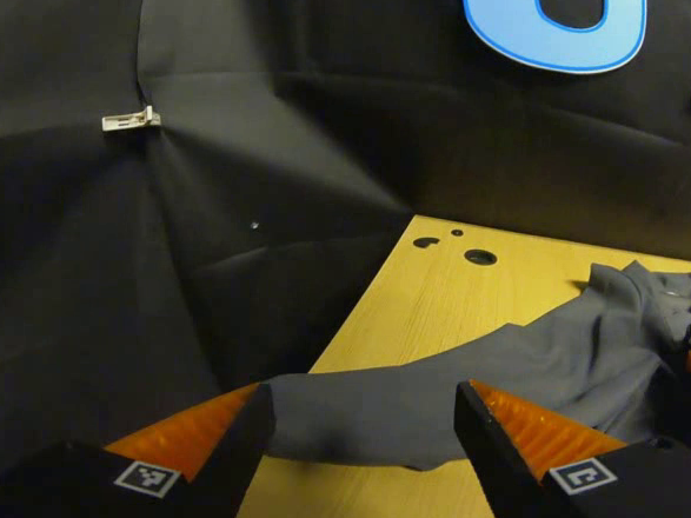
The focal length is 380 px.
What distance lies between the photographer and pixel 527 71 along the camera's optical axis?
43.1cm

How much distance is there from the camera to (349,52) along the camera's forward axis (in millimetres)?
494

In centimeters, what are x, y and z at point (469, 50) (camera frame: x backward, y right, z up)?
(-44.1, 17.7, 33.7)

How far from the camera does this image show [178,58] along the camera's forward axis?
443 mm

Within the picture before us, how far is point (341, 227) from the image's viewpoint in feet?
2.240

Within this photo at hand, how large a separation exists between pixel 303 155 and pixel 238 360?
44.7 centimetres

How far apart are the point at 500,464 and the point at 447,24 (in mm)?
564

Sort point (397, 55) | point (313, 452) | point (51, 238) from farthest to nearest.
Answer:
point (397, 55), point (51, 238), point (313, 452)

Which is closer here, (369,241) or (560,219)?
(560,219)

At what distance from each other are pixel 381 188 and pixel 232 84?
332 mm

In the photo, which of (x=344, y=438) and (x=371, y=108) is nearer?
(x=344, y=438)

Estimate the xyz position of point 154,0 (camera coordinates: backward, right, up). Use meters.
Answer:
(-0.371, -0.288, 0.414)

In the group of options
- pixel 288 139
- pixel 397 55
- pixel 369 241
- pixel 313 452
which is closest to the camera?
pixel 313 452

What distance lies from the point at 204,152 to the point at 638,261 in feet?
2.542

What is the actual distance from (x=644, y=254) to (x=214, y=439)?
2.502ft

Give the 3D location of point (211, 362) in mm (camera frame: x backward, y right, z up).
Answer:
(-651, -249, -222)

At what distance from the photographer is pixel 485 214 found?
0.642m

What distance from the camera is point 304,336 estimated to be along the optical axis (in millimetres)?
747

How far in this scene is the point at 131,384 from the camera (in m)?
0.504

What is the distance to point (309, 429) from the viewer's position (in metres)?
0.276

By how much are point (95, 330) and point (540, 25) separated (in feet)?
2.593

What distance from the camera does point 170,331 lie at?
0.569 metres

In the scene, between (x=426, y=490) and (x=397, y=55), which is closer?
(x=426, y=490)
